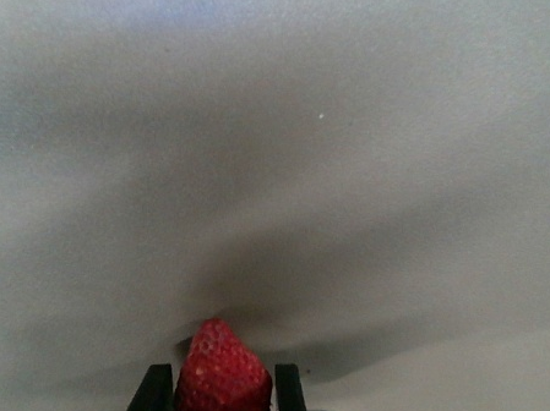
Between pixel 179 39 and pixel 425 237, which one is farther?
pixel 425 237

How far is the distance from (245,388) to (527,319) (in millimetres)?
98

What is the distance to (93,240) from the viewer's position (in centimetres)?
13.9

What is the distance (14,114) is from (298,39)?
3.04 inches

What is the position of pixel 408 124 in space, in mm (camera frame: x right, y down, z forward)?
(37, -22, 132)

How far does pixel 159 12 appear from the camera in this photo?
0.116 meters

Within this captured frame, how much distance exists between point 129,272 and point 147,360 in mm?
35

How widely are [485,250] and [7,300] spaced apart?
0.495ft

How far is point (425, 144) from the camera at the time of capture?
0.443ft

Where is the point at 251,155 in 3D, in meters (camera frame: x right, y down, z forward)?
(-0.007, -0.014, 0.133)

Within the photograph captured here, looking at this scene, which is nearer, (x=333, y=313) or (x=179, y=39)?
(x=179, y=39)

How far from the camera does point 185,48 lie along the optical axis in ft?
0.394

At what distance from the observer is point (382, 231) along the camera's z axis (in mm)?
145

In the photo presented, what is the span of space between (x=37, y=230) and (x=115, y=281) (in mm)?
28

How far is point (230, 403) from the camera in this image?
0.135 m

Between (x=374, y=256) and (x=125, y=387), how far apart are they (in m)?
0.096

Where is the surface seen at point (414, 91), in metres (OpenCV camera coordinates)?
(0.037, -0.031, 0.129)

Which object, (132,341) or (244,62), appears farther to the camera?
(132,341)

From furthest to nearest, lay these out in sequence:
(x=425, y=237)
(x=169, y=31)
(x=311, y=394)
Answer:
(x=311, y=394) > (x=425, y=237) > (x=169, y=31)

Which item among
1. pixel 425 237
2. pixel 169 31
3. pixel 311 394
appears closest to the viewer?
pixel 169 31

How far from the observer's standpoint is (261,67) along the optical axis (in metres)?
0.123

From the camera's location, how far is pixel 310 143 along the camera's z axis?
5.22 inches

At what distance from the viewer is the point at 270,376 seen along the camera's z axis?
14.9cm
